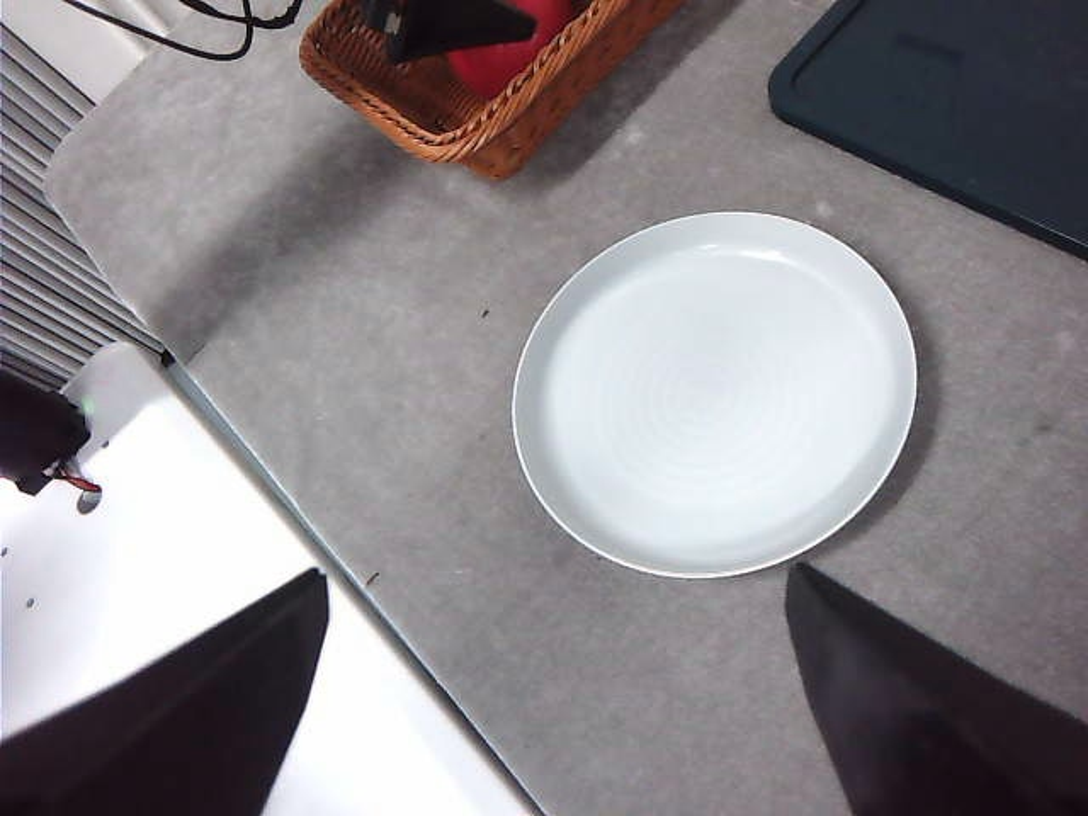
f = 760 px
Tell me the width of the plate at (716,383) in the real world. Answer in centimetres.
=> 18.4 centimetres
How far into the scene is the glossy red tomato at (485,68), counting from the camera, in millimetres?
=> 454 millimetres
